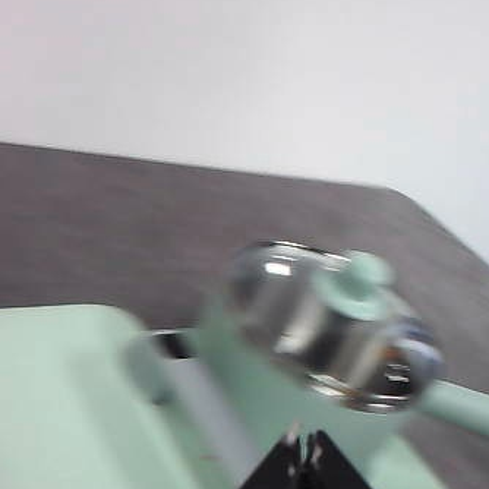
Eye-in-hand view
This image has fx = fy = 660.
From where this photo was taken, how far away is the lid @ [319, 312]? It's 406 millimetres away.
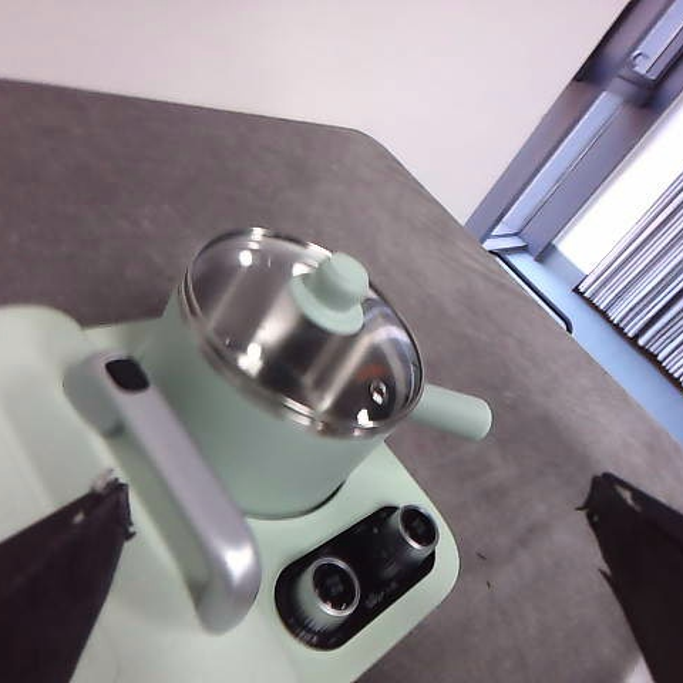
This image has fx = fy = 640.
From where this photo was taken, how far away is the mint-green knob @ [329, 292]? It's 360 millimetres away.
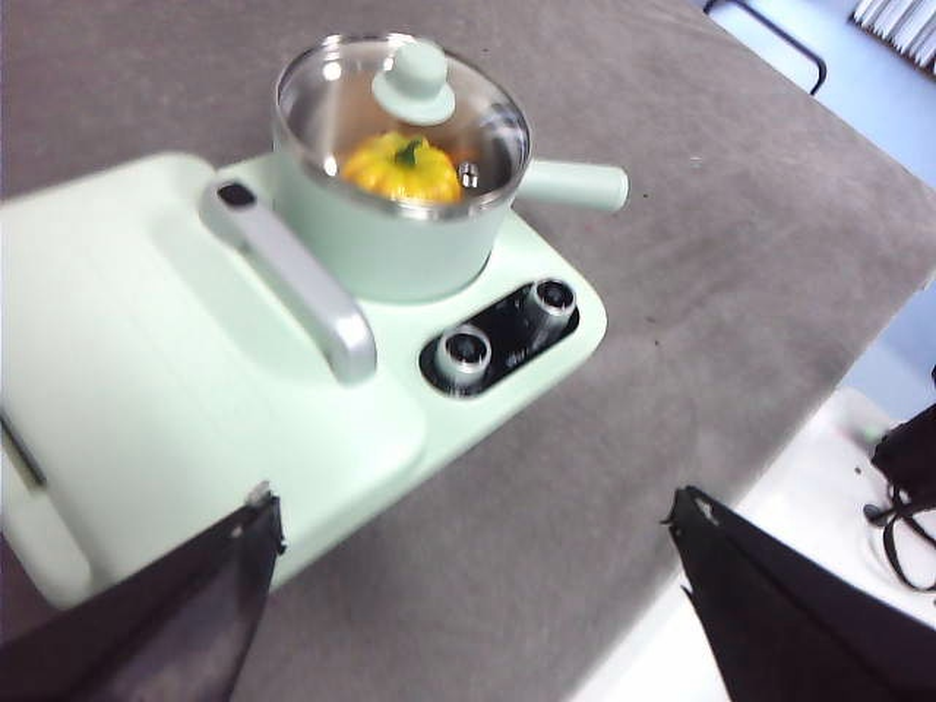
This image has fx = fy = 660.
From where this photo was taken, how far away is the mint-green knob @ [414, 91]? It's 374 millimetres away.
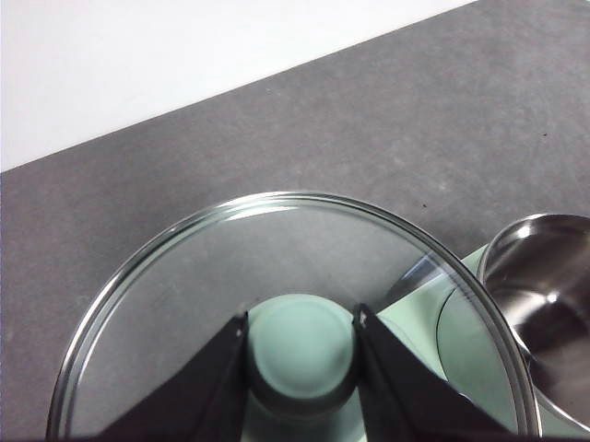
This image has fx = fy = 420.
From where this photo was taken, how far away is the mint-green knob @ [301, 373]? It's 100 millimetres away.
